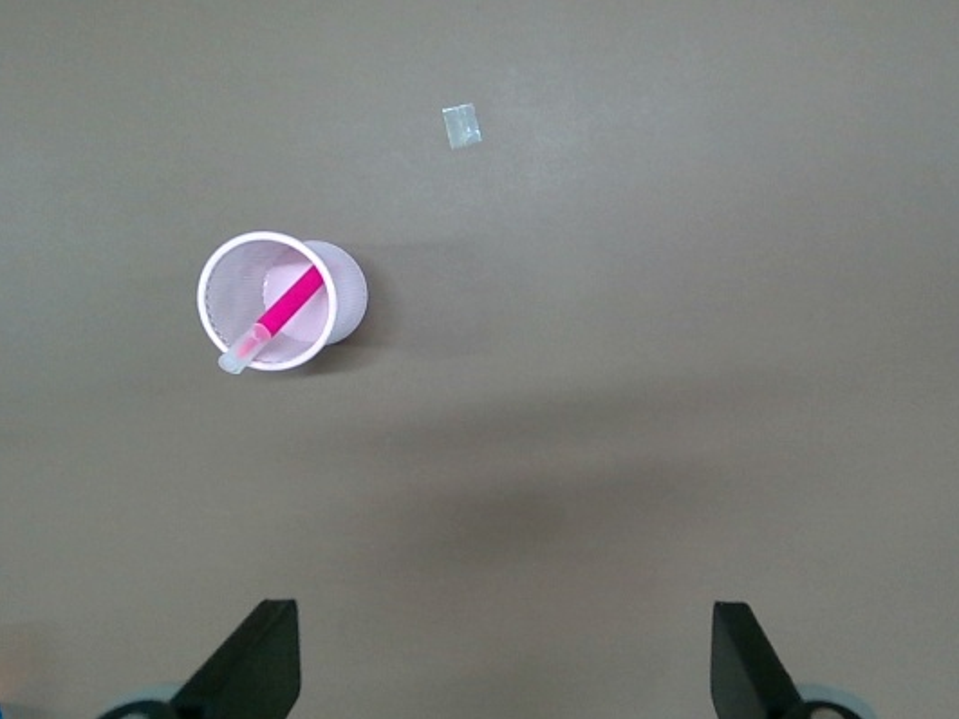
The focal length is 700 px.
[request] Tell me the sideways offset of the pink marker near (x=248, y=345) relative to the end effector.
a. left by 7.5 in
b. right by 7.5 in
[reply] a. left by 7.5 in
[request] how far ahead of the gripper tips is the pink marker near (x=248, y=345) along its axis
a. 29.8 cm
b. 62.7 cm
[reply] a. 29.8 cm
